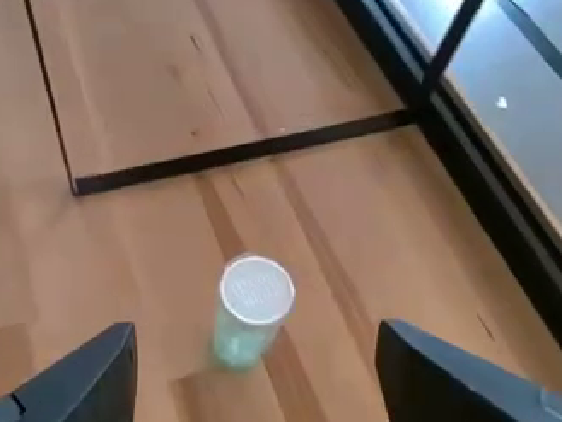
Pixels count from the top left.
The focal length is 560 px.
Okay, how far behind the point at (x=284, y=231) does the point at (x=526, y=23) sit?
Answer: 163.4 centimeters
How far into the scene is the point at (x=246, y=356), counting from the camera?
Answer: 22.1 centimeters
How much deeper does the point at (x=233, y=79) sit in the image than the green-tinted bottle @ (x=250, y=311)?
Answer: 14.8 centimeters
